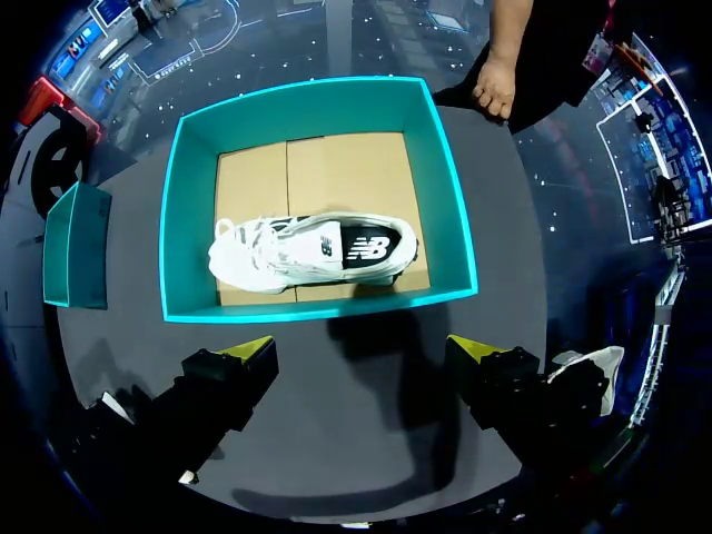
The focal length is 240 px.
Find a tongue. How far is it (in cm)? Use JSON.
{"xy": [315, 245], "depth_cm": 25.8}
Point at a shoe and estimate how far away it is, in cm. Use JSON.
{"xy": [260, 255], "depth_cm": 26.8}
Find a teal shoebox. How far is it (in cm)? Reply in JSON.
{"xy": [335, 106], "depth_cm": 30.2}
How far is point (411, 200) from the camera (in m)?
0.38
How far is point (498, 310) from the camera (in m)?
0.37
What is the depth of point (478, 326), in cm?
36.5
